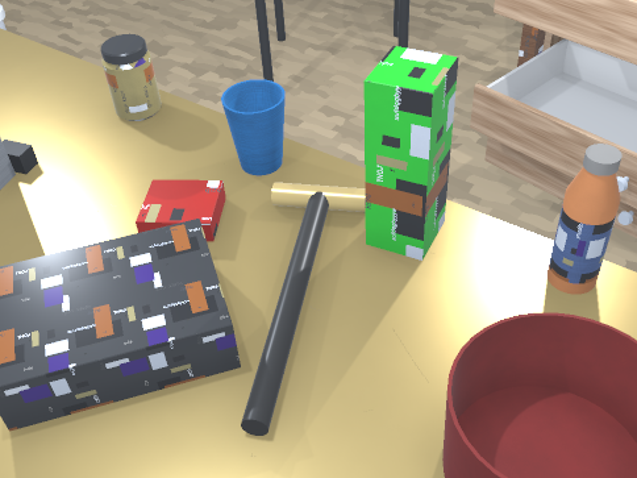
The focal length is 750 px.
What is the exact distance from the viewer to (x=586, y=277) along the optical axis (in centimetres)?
73.5

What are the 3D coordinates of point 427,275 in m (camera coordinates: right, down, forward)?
(0.113, 0.038, 0.780)

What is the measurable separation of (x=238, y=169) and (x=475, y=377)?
43.3cm

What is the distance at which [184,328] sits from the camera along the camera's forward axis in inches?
25.98

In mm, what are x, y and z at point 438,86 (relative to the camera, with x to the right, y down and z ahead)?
(106, -135, 671)

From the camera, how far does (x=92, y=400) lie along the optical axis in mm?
669

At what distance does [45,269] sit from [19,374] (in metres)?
0.130

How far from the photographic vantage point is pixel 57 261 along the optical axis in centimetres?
73.4

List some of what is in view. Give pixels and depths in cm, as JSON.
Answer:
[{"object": "hammer", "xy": [292, 291], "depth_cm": 73.8}, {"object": "box", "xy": [408, 149], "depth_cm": 71.1}, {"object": "block", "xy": [20, 156], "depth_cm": 93.4}, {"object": "bottle", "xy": [586, 221], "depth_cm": 68.9}]

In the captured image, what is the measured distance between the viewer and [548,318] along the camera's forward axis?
2.000 feet

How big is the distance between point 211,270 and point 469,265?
271 millimetres

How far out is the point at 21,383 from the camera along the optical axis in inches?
24.70

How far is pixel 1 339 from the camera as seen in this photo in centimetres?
66.1

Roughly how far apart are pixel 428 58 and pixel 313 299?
260mm

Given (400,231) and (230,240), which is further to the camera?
(230,240)

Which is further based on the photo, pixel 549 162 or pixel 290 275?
pixel 549 162

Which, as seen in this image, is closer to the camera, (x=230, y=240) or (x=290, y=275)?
(x=290, y=275)

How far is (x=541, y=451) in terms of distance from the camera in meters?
0.619
